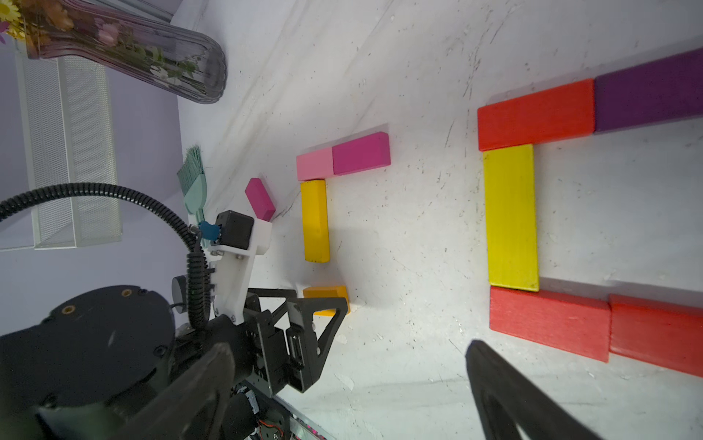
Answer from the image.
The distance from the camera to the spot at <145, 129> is 22.5 in.
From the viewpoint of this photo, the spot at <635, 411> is 5.8 in away.
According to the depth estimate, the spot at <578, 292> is 6.2 in from the camera.
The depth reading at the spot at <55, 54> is 11.9 in.
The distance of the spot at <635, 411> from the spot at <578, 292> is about 2.6 in.
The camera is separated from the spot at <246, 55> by 15.1 in.
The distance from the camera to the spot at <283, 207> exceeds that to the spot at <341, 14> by 3.5 in.
